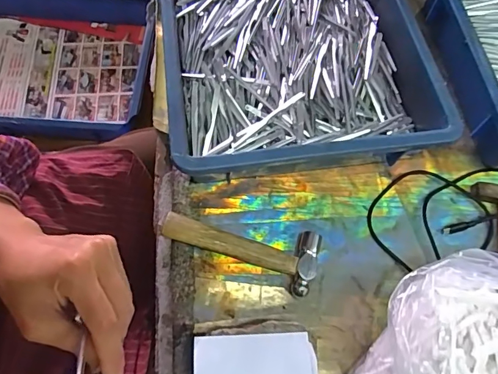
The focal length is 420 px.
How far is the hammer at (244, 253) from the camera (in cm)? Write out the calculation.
Opposite edges: (169, 212), (314, 278)
Physical size parallel to the image plane ~ 15.9 cm
Size in the image = sqrt((314 - 169)**2 + (278 - 212)**2) = 159 px
Depth = focal length * physical size / size in the image = 420 * 15.9 / 159 = 42.0 cm
